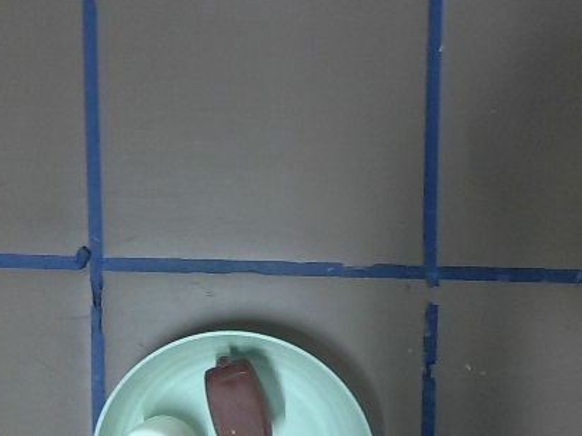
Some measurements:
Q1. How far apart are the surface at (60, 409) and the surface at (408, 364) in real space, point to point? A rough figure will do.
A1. 258 mm

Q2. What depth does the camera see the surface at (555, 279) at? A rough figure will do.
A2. 465 mm

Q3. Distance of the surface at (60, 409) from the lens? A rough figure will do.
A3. 490 mm

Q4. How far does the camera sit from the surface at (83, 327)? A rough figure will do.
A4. 488 mm

